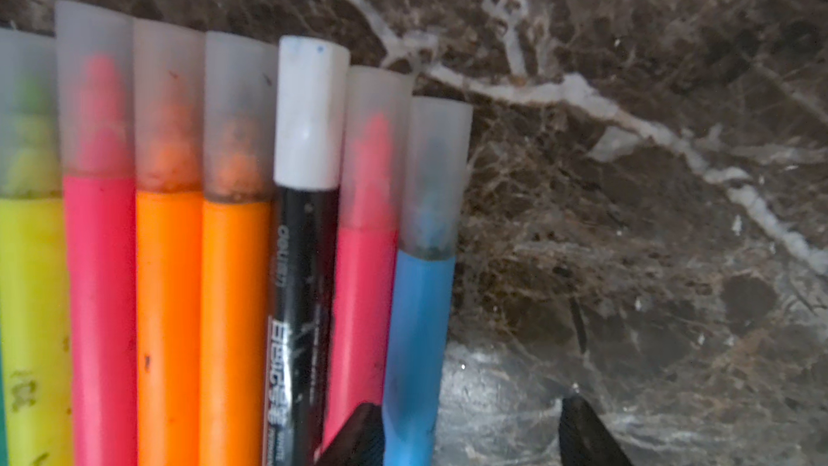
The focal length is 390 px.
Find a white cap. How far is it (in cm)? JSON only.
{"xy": [311, 60], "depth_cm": 8.6}
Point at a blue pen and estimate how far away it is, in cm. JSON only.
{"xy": [439, 119], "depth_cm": 9.4}
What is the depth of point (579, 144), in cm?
10.5
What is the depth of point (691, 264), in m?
0.11
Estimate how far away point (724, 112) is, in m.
0.10
